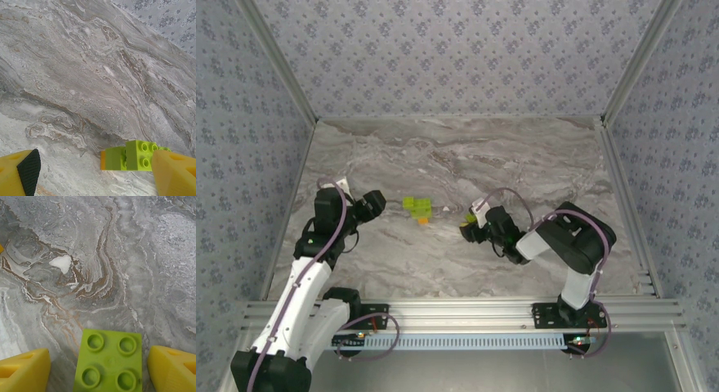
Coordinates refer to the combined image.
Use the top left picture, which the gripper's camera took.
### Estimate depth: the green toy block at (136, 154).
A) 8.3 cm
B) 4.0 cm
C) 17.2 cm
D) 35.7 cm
C)

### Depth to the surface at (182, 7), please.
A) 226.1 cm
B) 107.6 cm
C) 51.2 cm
C)

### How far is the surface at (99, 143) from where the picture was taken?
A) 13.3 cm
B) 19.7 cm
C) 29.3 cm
C)

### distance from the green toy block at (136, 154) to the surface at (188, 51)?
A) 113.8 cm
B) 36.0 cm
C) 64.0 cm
C)

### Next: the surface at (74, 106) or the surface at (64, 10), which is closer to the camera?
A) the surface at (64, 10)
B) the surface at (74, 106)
B)

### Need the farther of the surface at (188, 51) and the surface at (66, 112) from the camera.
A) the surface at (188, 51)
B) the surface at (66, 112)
A)

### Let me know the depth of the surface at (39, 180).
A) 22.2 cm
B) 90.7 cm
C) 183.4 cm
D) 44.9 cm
A)

